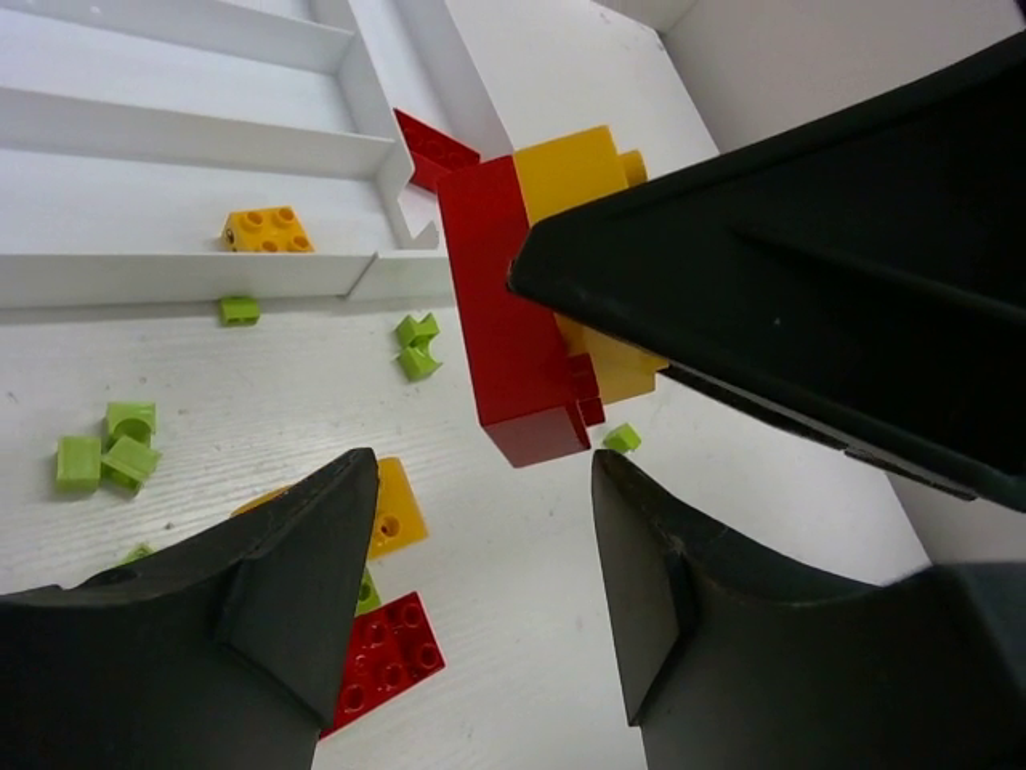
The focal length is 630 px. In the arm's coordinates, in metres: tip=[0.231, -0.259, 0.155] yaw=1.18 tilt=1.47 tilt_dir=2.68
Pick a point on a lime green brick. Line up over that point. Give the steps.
Lime green brick: pixel (76, 449)
Where the gripper would land: (491, 462)
Offset right in the image ≈ -0.091 m
Offset up in the image ≈ 0.035 m
Image right, in the arm's axes = (cos(yaw), sin(yaw)) = (cos(1.18), sin(1.18)) = (0.381, 0.925)
Image up, in the arm's axes = (-sin(yaw), cos(yaw)) = (-0.925, 0.381)
Move = offset right × image right + offset up × image up = -0.091 × (0.381, 0.925) + 0.035 × (-0.925, 0.381) = (-0.067, -0.071) m
Goal = tip + move = (0.231, -0.259) + (-0.067, -0.071) = (0.164, -0.330) m
Length of the move = √((-0.067)² + (-0.071)²) = 0.098 m
Already lined up (within 0.02 m)? 0.098 ≥ 0.02, so no
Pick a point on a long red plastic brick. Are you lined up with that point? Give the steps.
Long red plastic brick: pixel (529, 413)
Where the gripper would land: (491, 462)
Offset right in the image ≈ -0.010 m (as if seen from straight overhead; perspective puts the point's pixel right of the landing spot)
Offset up in the image ≈ -0.005 m (as if seen from straight overhead; perspective puts the point's pixel above the landing spot)
Image right, in the arm's axes = (cos(yaw), sin(yaw)) = (cos(1.18), sin(1.18)) = (0.381, 0.925)
Image up, in the arm's axes = (-sin(yaw), cos(yaw)) = (-0.925, 0.381)
Move = offset right × image right + offset up × image up = -0.010 × (0.381, 0.925) + (-0.005) × (-0.925, 0.381) = (0.001, -0.011) m
Goal = tip + move = (0.231, -0.259) + (0.001, -0.011) = (0.232, -0.270) m
Length of the move = √(0.001² + (-0.011)²) = 0.011 m
Lined up (within 0.02 m)? 0.011 < 0.02, so yes
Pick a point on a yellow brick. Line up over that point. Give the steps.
Yellow brick: pixel (273, 231)
Where the gripper would land: (491, 462)
Offset right in the image ≈ -0.050 m
Offset up in the image ≈ 0.158 m
Image right, in the arm's axes = (cos(yaw), sin(yaw)) = (cos(1.18), sin(1.18)) = (0.381, 0.925)
Image up, in the arm's axes = (-sin(yaw), cos(yaw)) = (-0.925, 0.381)
Move = offset right × image right + offset up × image up = -0.050 × (0.381, 0.925) + 0.158 × (-0.925, 0.381) = (-0.165, 0.014) m
Goal = tip + move = (0.231, -0.259) + (-0.165, 0.014) = (0.066, -0.245) m
Length of the move = √((-0.165)² + 0.014²) = 0.166 m
Already lined up (within 0.02 m)? 0.166 ≥ 0.02, so no
